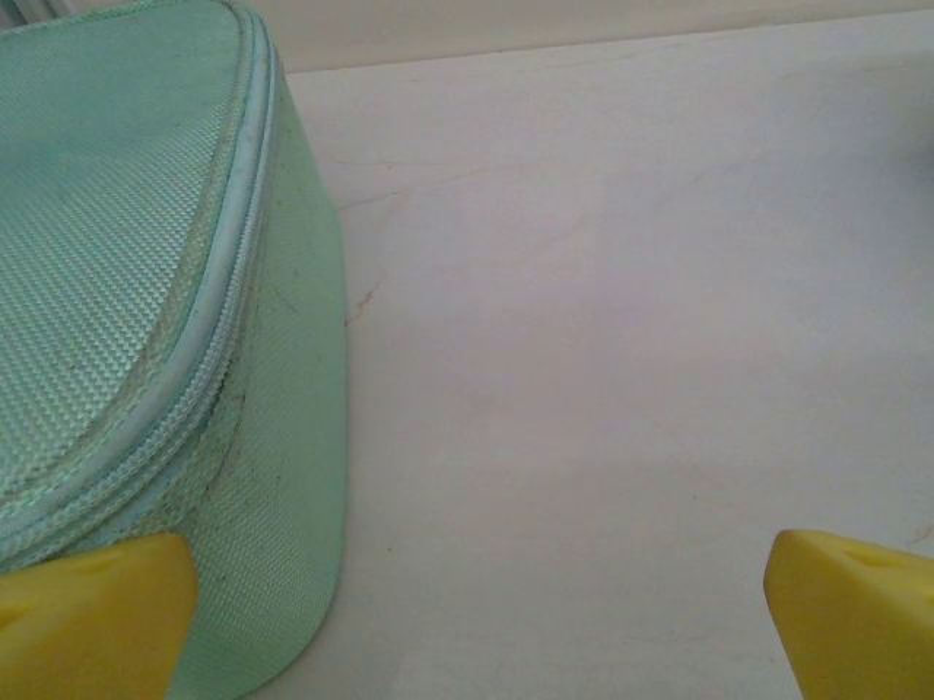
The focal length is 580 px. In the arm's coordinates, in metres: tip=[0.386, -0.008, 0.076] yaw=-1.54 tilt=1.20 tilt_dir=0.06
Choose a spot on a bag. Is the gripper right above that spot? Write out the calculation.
Bag: pixel (133, 293)
Going straight down, the gripper lands at: (499, 667)
Offset right in the image ≈ -0.061 m
Offset up in the image ≈ 0.040 m
Image right, in the arm's axes = (cos(yaw), sin(yaw)) = (cos(-1.54), sin(-1.54)) = (0.031, -1.000)
Image up, in the arm's axes = (-sin(yaw), cos(yaw)) = (1.000, 0.031)
Move = offset right · image right + offset up · image up = -0.061 · (0.031, -1.000) + 0.040 · (1.000, 0.031) = (0.038, 0.062) m
Goal = tip + move = (0.386, -0.008) + (0.038, 0.062) = (0.424, 0.054) m
Distance to move = √(0.038² + 0.062²) = 0.073 m
Lined up (within 0.02 m)? 0.073 ≥ 0.02, so no
